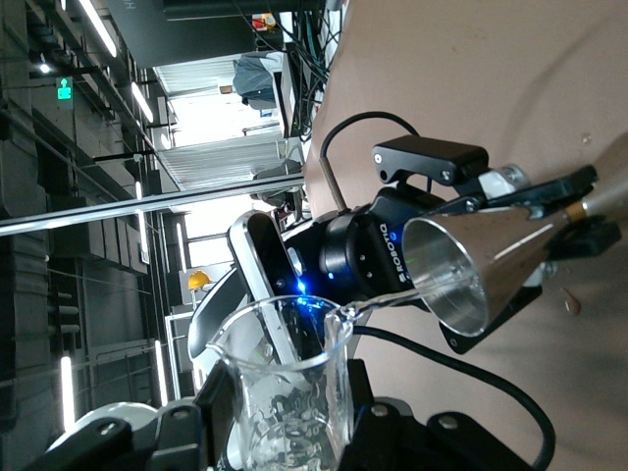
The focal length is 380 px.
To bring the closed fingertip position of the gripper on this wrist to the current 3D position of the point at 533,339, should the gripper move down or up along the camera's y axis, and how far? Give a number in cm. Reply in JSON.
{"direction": "down", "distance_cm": 2.9}

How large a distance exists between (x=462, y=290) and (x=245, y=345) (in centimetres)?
9.1

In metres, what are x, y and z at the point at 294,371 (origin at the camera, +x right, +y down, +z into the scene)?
(-0.007, 0.046, 0.129)

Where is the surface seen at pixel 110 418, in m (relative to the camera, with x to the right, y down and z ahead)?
(-0.060, 0.053, 0.109)

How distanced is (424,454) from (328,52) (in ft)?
2.89

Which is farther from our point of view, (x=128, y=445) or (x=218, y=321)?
(x=218, y=321)

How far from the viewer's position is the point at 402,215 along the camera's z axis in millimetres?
225

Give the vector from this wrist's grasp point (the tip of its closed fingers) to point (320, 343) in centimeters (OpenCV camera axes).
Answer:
(1.3, -1.2, 0.5)

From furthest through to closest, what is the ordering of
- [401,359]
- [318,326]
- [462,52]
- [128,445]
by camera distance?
[401,359]
[462,52]
[318,326]
[128,445]

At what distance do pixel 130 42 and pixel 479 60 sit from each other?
0.89m

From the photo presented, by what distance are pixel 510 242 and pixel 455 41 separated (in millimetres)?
308

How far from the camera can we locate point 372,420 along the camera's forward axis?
0.359 ft

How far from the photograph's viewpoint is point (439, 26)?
386 millimetres

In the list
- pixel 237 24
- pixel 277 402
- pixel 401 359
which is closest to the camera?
pixel 277 402

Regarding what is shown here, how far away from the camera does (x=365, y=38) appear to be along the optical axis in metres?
0.59

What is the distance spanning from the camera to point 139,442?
108 mm

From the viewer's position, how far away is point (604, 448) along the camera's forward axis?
0.898 feet

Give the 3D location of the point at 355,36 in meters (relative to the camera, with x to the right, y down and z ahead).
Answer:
(0.066, -0.335, 0.632)

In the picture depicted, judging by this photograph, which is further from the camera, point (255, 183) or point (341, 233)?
point (255, 183)

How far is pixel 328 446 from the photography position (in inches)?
5.67

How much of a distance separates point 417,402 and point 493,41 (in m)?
0.55

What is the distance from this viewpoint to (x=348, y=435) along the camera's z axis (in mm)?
150

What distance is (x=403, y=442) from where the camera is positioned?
106 millimetres

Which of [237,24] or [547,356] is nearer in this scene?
[547,356]

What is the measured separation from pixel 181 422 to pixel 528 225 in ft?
0.44

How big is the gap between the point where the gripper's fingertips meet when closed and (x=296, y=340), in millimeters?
15

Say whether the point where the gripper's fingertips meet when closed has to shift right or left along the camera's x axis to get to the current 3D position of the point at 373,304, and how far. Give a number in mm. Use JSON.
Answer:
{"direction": "right", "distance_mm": 42}
